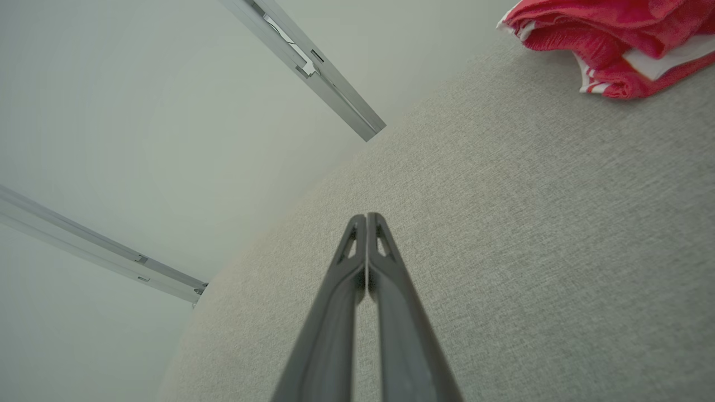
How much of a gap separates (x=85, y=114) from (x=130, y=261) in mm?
603

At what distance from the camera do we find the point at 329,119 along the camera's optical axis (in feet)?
2.408

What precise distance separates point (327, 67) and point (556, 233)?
2.051 ft

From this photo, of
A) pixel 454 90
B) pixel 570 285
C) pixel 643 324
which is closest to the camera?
pixel 643 324

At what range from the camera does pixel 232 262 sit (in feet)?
1.930

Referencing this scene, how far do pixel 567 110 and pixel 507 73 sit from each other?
0.326ft

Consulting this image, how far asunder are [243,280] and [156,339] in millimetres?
898

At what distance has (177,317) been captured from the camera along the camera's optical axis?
1086mm

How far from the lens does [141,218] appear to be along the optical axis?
3.145 feet

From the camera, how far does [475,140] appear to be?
0.821 ft

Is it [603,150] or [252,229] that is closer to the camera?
[603,150]

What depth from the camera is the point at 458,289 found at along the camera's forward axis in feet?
0.598

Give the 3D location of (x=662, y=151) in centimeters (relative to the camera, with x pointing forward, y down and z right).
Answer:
(14.3, -2.6, 16.8)

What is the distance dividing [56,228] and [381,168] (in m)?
1.263

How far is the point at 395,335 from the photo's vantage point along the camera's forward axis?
0.201 feet

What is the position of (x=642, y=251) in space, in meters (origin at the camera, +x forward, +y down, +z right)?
(0.128, 0.026, 0.139)

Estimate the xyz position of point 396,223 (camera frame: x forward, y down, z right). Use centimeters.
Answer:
(25.9, 2.3, 3.8)

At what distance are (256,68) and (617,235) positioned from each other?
2.362ft

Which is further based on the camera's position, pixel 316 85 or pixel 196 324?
pixel 316 85

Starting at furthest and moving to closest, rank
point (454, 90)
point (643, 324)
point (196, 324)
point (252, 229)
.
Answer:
point (252, 229) > point (196, 324) > point (454, 90) > point (643, 324)

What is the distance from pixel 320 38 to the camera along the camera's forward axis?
2.019ft

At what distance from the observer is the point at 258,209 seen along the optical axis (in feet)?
3.065

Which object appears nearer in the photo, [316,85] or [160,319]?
[316,85]
